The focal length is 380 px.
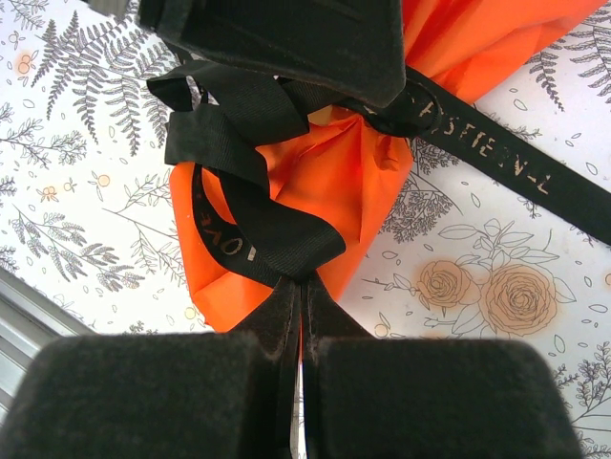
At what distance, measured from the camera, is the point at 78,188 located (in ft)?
0.831

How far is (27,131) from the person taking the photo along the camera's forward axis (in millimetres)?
262

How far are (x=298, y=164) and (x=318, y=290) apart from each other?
0.259 ft

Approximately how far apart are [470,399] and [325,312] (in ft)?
0.220

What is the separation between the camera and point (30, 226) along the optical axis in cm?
25.8

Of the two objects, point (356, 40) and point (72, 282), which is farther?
point (72, 282)

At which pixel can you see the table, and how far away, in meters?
(496, 287), 0.208 meters

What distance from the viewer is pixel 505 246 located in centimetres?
20.8

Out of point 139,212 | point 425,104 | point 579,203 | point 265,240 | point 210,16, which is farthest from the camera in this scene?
point 139,212

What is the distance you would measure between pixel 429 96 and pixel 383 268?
0.097 metres

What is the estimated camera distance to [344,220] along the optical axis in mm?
166

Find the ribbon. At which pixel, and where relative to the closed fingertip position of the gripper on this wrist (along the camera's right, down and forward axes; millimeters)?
(272, 244), offset (-11, -13, -15)

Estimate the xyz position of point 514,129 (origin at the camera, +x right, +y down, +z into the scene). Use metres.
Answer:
(0.117, -0.056, 0.211)

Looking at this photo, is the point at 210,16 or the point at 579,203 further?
the point at 579,203

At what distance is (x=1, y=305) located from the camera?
0.849ft

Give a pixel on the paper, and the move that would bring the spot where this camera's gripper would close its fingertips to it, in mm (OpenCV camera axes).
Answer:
(325, 182), offset (10, -40, 22)

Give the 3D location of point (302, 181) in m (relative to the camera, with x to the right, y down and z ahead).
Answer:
(-0.002, -0.021, 0.172)

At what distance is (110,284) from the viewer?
24.6 cm

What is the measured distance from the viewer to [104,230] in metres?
0.249

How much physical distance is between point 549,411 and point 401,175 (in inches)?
6.14
